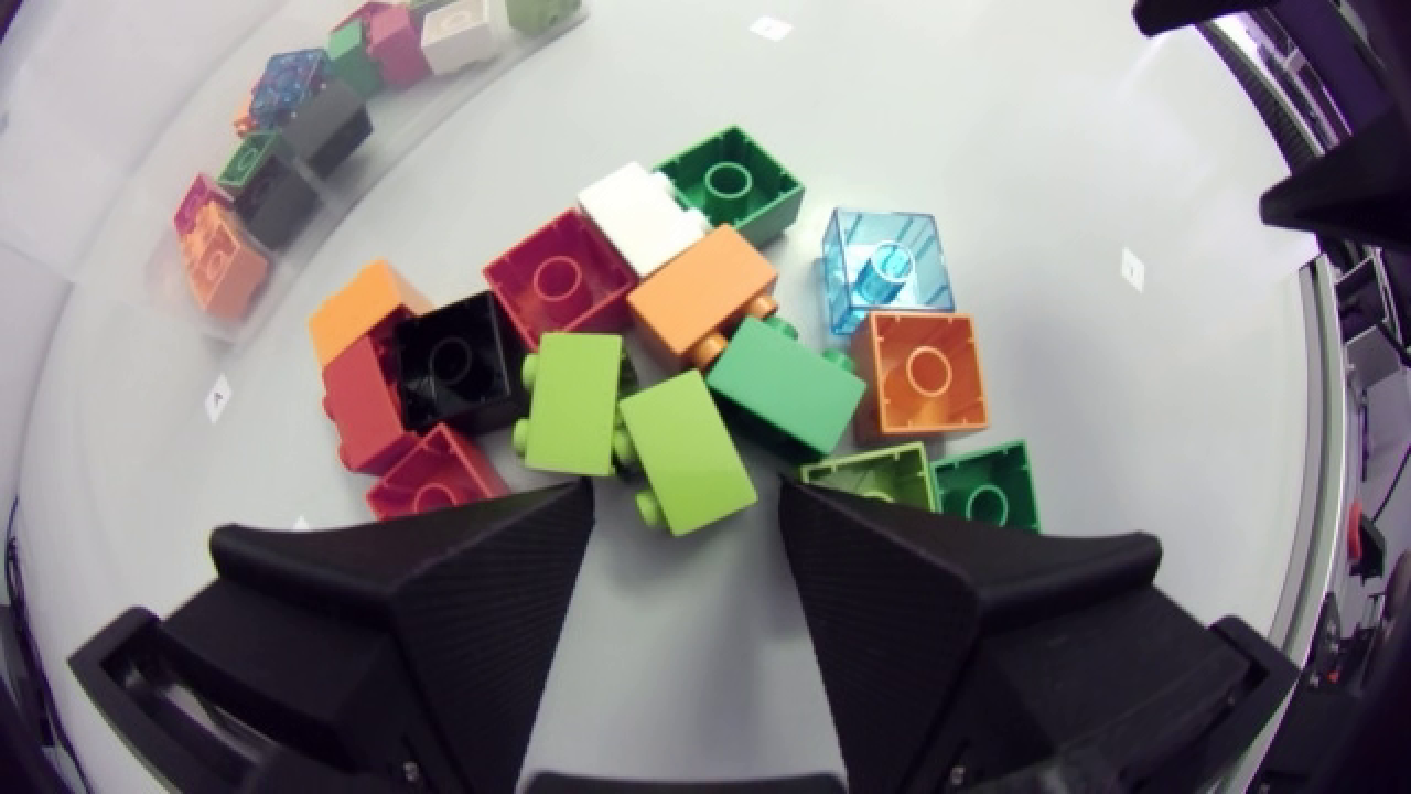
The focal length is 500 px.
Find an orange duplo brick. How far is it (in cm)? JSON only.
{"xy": [697, 296], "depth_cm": 11.3}
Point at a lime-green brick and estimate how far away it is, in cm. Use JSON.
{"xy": [684, 451], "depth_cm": 10.3}
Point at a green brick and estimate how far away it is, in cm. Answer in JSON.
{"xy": [997, 484], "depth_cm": 11.6}
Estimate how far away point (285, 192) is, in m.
0.13
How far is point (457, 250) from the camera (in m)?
0.16
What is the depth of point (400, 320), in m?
0.12
